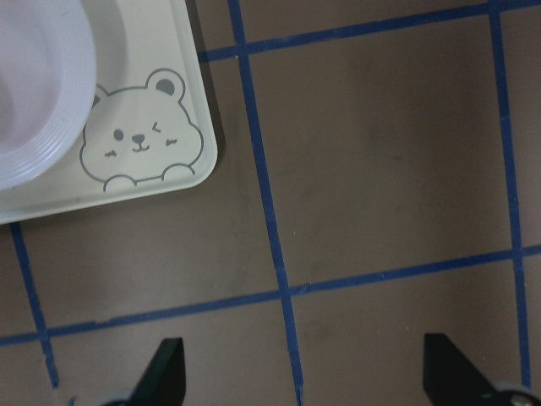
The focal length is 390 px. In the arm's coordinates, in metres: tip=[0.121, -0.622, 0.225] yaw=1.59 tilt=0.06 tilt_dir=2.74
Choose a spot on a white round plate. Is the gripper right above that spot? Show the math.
White round plate: pixel (47, 52)
Going straight down, the gripper lands at: (279, 248)
Gap right in the picture: about -0.206 m
Gap up in the picture: about 0.187 m
Picture right, in the arm's axes = (cos(yaw), sin(yaw)) = (cos(1.59), sin(1.59)) = (-0.019, 1.000)
Picture up, in the arm's axes = (-sin(yaw), cos(yaw)) = (-1.000, -0.019)
Move = gap right * picture right + gap up * picture up = -0.206 * (-0.019, 1.000) + 0.187 * (-1.000, -0.019) = (-0.183, -0.210) m
New position = tip + move = (0.121, -0.622) + (-0.183, -0.210) = (-0.062, -0.832) m
Length of the move = sqrt((-0.183)^2 + (-0.210)^2) = 0.279 m
Lined up (within 0.02 m)? 0.279 >= 0.02, so no
